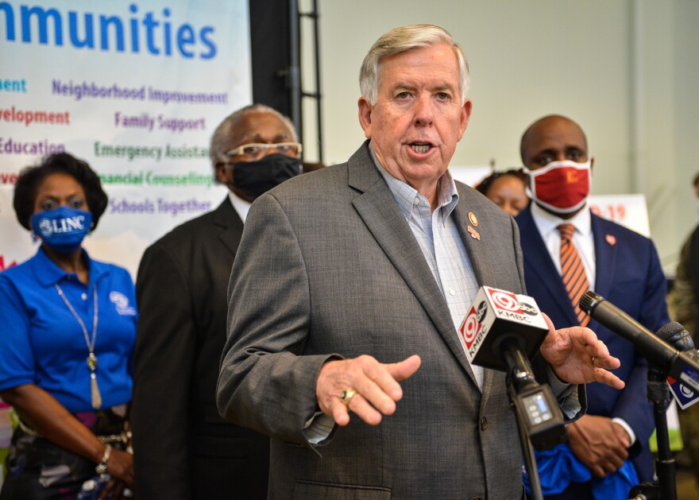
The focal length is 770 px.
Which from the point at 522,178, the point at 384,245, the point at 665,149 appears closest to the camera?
the point at 384,245

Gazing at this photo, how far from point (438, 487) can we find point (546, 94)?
6.52 m

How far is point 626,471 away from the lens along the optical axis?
2.83 metres

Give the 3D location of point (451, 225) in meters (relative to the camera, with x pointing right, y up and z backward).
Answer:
(0.28, 0.07, -2.11)

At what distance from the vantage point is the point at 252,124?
3.23 m

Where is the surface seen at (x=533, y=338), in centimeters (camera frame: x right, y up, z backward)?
(35, -17, -148)

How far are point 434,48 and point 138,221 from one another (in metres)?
2.59

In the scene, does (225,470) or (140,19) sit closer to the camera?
(225,470)

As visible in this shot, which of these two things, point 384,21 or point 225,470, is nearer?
point 225,470

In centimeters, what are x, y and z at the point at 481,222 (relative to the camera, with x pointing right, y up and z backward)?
(37, 8, -216)

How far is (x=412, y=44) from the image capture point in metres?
1.94

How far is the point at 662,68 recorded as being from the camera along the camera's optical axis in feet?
27.3

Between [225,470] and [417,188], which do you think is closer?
[417,188]

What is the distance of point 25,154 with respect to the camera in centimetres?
382

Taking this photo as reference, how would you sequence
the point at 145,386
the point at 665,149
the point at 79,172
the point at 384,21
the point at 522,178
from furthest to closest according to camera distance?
1. the point at 665,149
2. the point at 384,21
3. the point at 522,178
4. the point at 79,172
5. the point at 145,386

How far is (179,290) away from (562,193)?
160cm

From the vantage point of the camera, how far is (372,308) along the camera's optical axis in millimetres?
1799

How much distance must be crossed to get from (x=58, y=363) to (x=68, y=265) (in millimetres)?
493

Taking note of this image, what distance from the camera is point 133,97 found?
4.11 metres

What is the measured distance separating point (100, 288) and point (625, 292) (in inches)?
91.0

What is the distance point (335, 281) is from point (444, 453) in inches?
18.8

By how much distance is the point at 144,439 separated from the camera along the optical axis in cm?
274

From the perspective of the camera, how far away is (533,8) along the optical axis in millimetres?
7582
